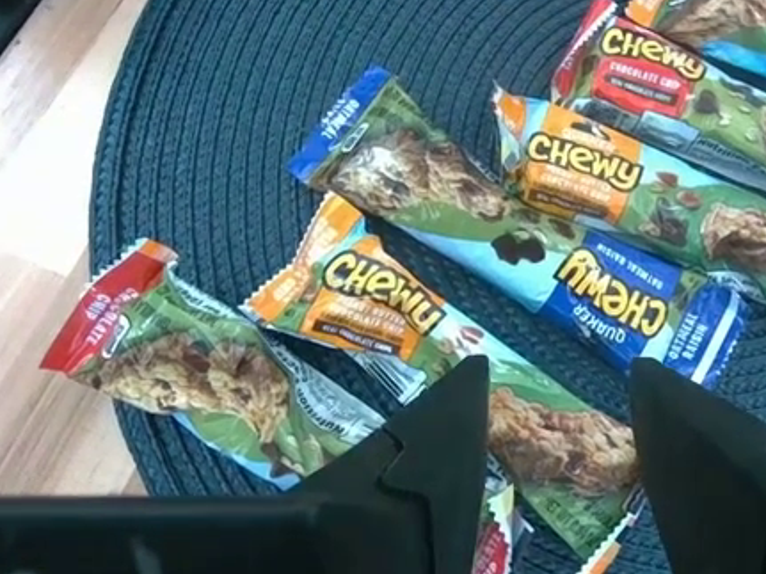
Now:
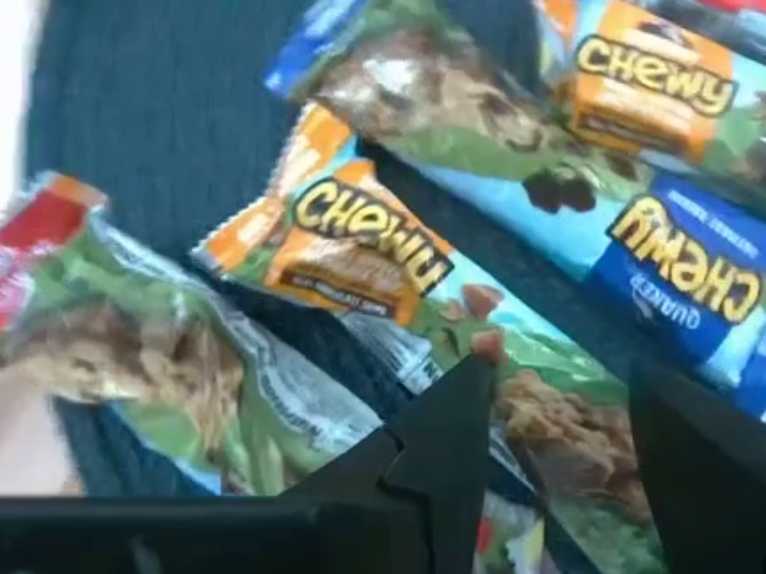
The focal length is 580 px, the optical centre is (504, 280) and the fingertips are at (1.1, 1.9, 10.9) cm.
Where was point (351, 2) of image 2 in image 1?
[354, 111]
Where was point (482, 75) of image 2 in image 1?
[458, 165]
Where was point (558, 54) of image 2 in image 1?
[514, 148]
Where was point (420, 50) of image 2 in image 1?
[410, 147]
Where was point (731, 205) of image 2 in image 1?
[642, 252]
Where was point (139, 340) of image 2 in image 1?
[207, 363]
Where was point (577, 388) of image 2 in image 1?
[539, 399]
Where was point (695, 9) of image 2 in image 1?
[612, 110]
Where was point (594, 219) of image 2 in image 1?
[544, 267]
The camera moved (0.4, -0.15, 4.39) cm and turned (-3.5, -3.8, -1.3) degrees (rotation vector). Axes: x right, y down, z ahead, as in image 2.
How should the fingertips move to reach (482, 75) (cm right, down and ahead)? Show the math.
Match in image 1: (458, 165)
Lens distortion: small
Without the rotation = (458, 165) rotated by (3.5, 3.8, 1.3) degrees = (499, 127)
Parallax in y = 127 − 75 = 52 px
Pixels from centre = 127 − 280 = -153 px
Depth = (focal length × move down − pixels from centre × move ahead) ÷ parallax = (580 × (-0.15) − (-153) × 4.39) ÷ 52 = (-87 − (-671.67)) ÷ 52 = 584.67 ÷ 52 = 11.2 cm
Right of the camera = (x − centre x) × depth ÷ focal length = (482 − 504) × 11.2 ÷ 580 = -0.4 cm
Down from the camera = (y − centre y) × depth ÷ focal length = (75 − 280) × 11.2 ÷ 580 = -4.0 cm
From the fingertips = (right, down, depth) − fingertips = (-0.4, -4.0, 11.2) − (1.1, 1.9, 10.9) = (-1.5, -5.9, 0.3) cm
Would the fingertips close on that exact spot? no
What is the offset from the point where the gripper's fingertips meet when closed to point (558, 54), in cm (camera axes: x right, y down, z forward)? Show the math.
Match in image 1: (514, 148)
Lens distortion: small
Without the rotation = (514, 148) rotated by (3.5, 3.8, 1.3) degrees = (557, 110)
Parallax in y = 110 − 54 = 56 px
Pixels from centre = 110 − 280 = -170 px
Depth = (focal length × move down − pixels from centre × move ahead) ÷ parallax = (580 × (-0.15) − (-170) × 4.39) ÷ 56 = (-87 − (-746.3)) ÷ 56 = 659.3 ÷ 56 = 11.8 cm
Right of the camera = (x − centre x) × depth ÷ focal length = (558 − 504) × 11.8 ÷ 580 = 1.1 cm
Down from the camera = (y − centre y) × depth ÷ focal length = (54 − 280) × 11.8 ÷ 580 = -4.6 cm
From the fingertips = (right, down, depth) − fingertips = (1.1, -4.6, 11.8) − (1.1, 1.9, 10.9) = (0.0, -6.5, 0.9) cm
Would the fingertips close on that exact spot? no
